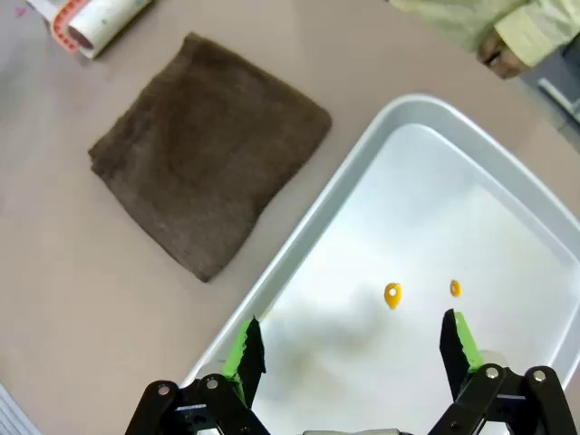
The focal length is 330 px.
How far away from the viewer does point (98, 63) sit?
286 millimetres

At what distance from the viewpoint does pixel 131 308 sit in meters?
0.24

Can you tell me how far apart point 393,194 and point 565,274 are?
0.661ft

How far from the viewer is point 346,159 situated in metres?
0.23

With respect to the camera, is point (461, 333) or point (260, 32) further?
point (260, 32)

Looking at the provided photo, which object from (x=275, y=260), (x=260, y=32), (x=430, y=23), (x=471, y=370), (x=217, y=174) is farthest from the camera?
(x=430, y=23)

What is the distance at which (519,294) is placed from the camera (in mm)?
236

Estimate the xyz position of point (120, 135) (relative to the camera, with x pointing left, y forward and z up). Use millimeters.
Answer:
(144, 257, 81)

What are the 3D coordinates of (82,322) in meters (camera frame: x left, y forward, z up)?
(0.175, 0.241, -0.082)

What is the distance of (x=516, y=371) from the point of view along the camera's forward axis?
0.737 ft

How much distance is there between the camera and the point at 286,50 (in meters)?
0.28

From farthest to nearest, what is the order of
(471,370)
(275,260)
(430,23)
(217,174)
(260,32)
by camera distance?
(430,23) > (260,32) > (217,174) > (275,260) > (471,370)

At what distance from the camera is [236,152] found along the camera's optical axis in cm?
25.1

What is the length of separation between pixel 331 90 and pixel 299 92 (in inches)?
1.22

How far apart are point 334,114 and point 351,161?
0.195 feet

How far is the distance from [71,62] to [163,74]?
0.14m

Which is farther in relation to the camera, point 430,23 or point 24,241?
point 430,23

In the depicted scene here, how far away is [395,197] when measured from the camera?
0.831ft

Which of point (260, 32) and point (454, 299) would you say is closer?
point (454, 299)

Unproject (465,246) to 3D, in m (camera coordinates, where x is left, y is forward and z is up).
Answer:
(-0.149, 0.245, -0.015)

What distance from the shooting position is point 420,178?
255 millimetres

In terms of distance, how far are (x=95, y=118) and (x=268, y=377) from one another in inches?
11.08

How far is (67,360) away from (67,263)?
3.49 inches
